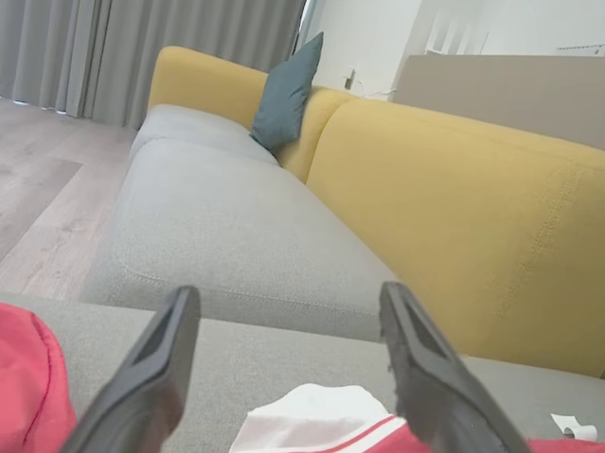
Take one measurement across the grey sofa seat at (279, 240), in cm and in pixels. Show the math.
Actual span ≈ 52.3 cm
Edge pixels: (110, 218), (373, 253)
Apparent span = √((373 - 110)² + (253 - 218)²) = 265 px
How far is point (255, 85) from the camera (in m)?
2.695
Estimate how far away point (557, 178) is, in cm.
69.5
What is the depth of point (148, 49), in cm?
335.2
